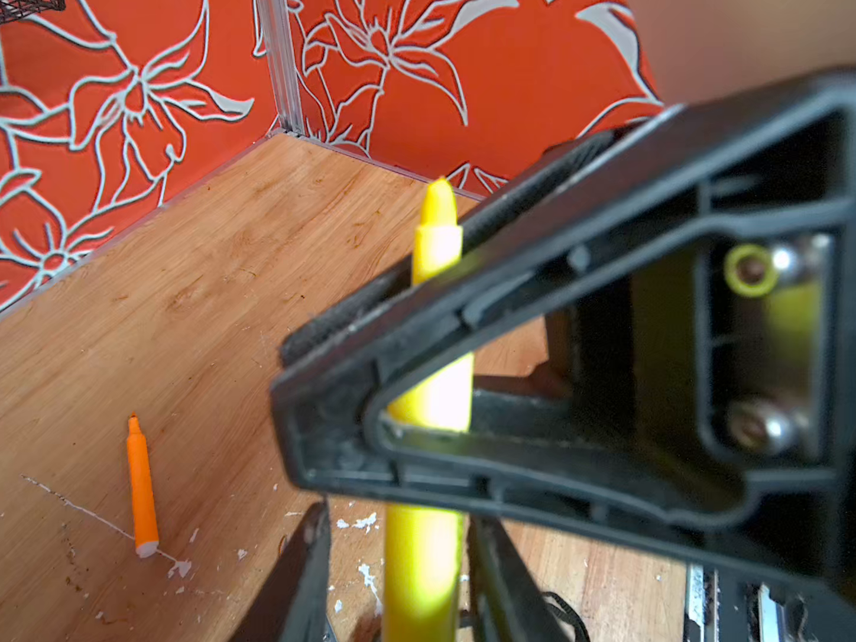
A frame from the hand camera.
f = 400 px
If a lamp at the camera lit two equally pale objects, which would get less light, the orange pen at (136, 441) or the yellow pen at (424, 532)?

the orange pen

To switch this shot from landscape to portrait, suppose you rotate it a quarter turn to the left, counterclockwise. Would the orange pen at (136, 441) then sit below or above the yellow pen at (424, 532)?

below

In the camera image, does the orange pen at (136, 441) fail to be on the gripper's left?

no

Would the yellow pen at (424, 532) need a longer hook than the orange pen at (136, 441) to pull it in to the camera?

no

